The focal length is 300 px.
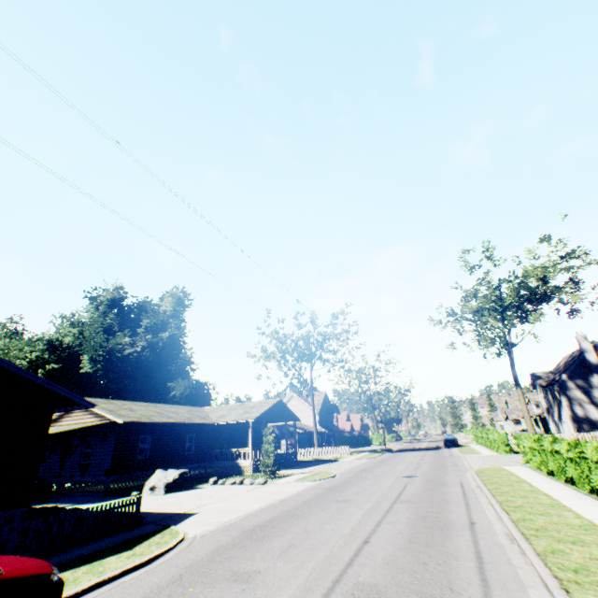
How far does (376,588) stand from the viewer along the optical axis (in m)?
5.69

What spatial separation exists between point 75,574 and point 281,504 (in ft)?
27.0

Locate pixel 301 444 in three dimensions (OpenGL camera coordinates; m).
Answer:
(0.38, -23.57, -48.50)

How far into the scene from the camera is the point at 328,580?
20.0ft

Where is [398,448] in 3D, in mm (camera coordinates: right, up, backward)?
(16370, -24517, -49188)

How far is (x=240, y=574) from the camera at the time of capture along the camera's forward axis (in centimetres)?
668

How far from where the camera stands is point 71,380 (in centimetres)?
4156

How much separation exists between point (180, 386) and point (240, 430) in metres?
38.6

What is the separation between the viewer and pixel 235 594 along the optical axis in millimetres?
5801

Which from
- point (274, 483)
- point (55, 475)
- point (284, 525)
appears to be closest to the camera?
point (284, 525)

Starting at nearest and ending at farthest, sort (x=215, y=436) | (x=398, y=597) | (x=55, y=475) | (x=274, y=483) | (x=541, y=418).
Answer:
(x=398, y=597) < (x=274, y=483) < (x=55, y=475) < (x=215, y=436) < (x=541, y=418)

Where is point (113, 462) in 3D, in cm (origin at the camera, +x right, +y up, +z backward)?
(-1280, -1126, -2064)

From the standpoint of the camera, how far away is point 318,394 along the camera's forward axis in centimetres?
6328

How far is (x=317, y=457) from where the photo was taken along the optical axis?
38969 mm

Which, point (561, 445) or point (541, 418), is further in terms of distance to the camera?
point (541, 418)

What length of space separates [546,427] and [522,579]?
62.0 metres

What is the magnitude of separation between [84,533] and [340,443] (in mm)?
63403

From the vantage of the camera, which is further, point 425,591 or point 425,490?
point 425,490

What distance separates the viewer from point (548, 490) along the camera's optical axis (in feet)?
40.0

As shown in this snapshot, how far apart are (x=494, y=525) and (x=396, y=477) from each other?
35.4ft

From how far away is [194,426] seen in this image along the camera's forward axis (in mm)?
28203

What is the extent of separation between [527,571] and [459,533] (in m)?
2.53

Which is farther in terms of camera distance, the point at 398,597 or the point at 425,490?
the point at 425,490
